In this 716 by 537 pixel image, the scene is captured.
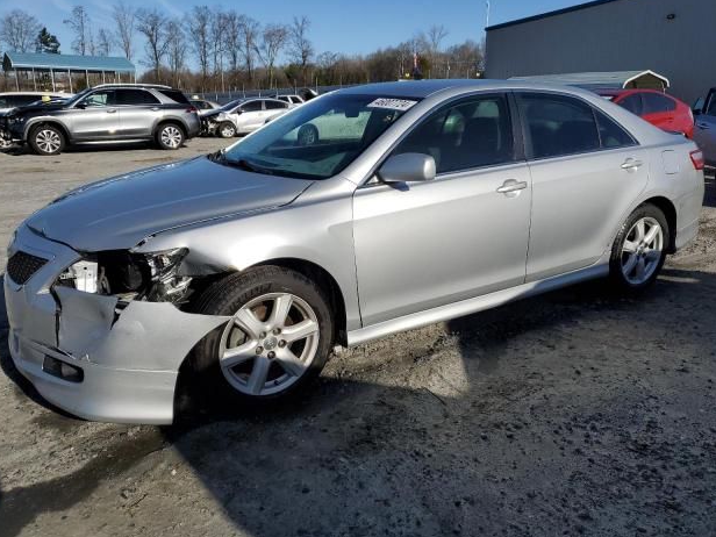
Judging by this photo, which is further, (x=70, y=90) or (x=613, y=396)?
(x=70, y=90)

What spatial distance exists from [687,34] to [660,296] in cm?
2214

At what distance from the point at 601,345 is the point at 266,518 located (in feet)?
8.00

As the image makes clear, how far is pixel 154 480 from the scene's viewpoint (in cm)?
246

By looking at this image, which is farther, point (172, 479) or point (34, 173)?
point (34, 173)

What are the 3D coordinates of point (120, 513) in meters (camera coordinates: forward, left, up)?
(2.28, 0.93, -0.95)

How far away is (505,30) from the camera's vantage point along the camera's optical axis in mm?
33231

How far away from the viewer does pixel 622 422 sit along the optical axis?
9.35ft

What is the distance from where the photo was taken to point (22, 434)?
278cm

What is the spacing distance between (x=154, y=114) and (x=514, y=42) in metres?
23.3

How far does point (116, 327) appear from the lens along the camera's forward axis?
2.50m

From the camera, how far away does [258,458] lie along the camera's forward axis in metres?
2.59

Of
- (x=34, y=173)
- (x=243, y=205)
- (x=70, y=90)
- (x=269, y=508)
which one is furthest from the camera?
(x=70, y=90)

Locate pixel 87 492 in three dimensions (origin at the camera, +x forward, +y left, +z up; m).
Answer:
(2.40, 1.11, -0.92)

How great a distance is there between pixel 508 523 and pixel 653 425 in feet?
3.50

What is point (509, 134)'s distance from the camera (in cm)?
369

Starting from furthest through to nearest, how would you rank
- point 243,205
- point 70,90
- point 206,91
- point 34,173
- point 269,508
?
1. point 206,91
2. point 70,90
3. point 34,173
4. point 243,205
5. point 269,508

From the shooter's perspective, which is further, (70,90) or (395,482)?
(70,90)

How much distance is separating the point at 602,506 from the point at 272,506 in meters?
1.29

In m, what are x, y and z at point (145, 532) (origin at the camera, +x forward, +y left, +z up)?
(2.18, 0.79, -0.98)

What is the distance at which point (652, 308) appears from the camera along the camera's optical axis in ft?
14.1

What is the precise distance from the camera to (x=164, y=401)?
264 cm

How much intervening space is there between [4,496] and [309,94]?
20.4m
